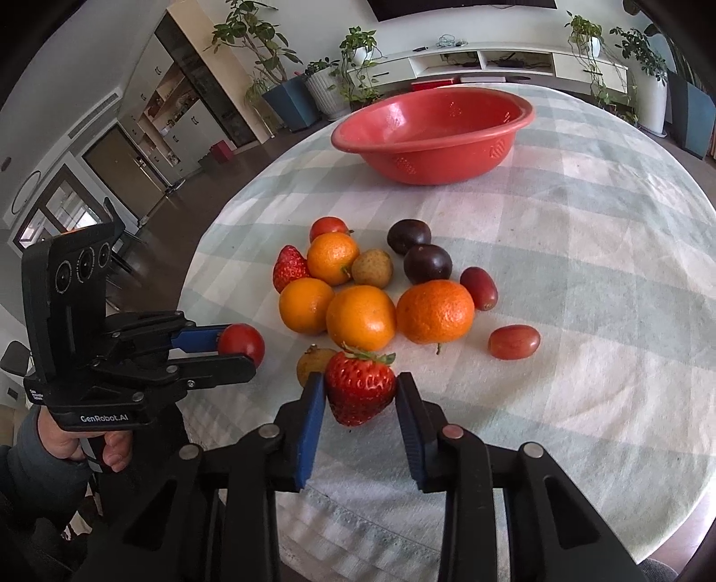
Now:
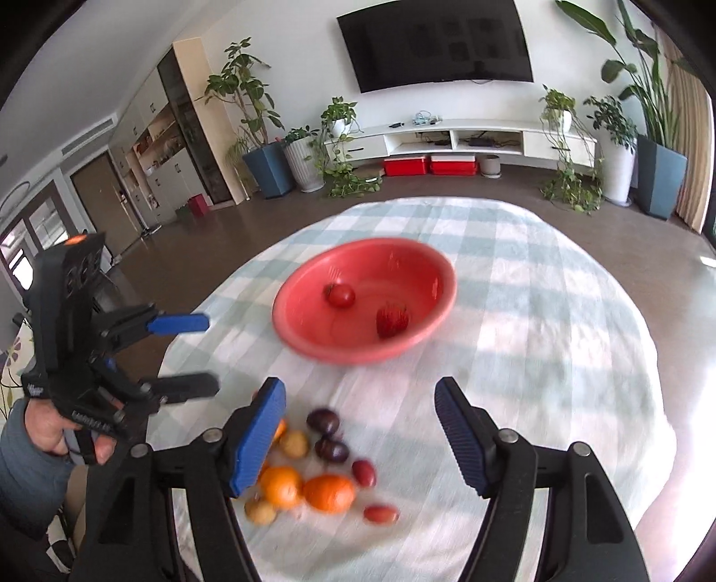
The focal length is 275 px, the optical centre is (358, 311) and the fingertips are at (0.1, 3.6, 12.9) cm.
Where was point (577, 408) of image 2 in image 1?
[677, 237]
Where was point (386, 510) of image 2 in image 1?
[521, 331]
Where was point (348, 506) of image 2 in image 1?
[466, 328]
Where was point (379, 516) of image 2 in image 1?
[512, 342]
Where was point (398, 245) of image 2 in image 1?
[457, 91]
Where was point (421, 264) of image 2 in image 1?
[486, 101]
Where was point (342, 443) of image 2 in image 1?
[442, 251]
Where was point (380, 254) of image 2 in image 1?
[438, 102]
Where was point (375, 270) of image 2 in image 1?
[435, 119]
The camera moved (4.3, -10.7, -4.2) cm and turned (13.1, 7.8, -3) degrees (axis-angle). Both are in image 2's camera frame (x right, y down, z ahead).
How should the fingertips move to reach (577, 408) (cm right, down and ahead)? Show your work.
In image 1: (677, 237)
Lens distortion: too large to triangulate
Depth ≈ 17.9 cm
Right of the camera ≈ 19.7 cm
Down from the camera ≈ 8.7 cm
From the fingertips = (right, down, depth) − fingertips = (19.7, 8.7, 17.9) − (0.1, 3.6, 12.9) = (19.6, 5.1, 5.0) cm
Between the fingers? no
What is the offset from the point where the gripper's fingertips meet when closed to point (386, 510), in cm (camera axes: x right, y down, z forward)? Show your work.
In image 1: (521, 331)
Lens distortion: too large to triangulate
Depth ≈ 16.3 cm
Right of the camera ≈ 2.0 cm
Down from the camera ≈ 14.6 cm
From the fingertips = (right, down, depth) − fingertips = (2.0, 14.6, 16.3) − (0.1, 3.6, 12.9) = (1.9, 11.0, 3.4) cm
Between the fingers? no
